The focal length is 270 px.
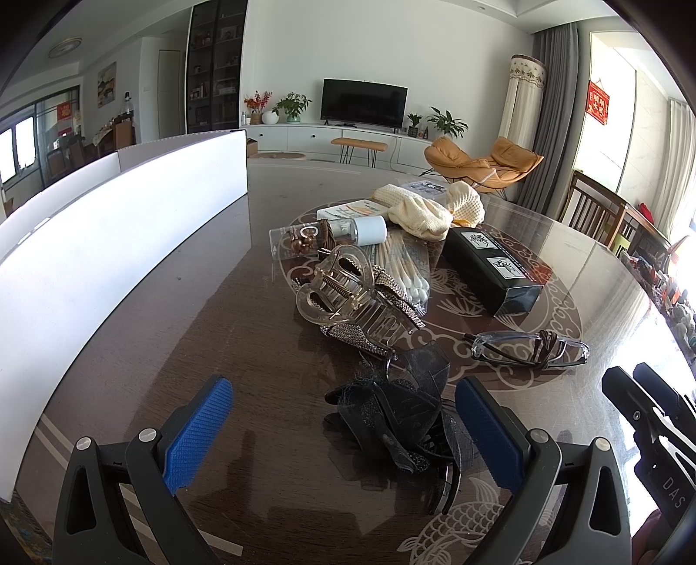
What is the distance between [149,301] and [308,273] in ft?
0.47

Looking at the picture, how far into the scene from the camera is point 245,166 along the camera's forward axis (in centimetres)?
33.9

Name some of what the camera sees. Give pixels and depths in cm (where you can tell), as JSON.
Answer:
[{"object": "black hair clip", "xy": [400, 412], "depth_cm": 11.2}, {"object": "white container", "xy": [108, 243]}]

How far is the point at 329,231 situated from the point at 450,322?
127 mm

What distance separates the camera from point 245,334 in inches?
6.86

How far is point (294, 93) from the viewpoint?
2274mm

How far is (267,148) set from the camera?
8.466ft

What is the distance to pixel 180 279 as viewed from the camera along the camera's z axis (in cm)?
21.1

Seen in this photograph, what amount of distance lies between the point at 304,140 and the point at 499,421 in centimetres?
302.7

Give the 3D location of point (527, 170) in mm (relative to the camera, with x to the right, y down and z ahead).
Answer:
(1413, -1000, 1488)

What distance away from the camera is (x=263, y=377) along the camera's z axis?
0.497 ft

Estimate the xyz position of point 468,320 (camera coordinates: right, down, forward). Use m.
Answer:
(0.106, 0.015, 0.205)

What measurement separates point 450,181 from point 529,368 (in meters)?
1.90

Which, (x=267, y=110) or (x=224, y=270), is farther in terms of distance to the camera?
(x=267, y=110)

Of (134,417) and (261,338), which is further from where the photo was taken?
(261,338)

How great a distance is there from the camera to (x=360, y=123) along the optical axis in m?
2.41

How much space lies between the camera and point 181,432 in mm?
64

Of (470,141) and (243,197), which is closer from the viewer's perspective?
(243,197)
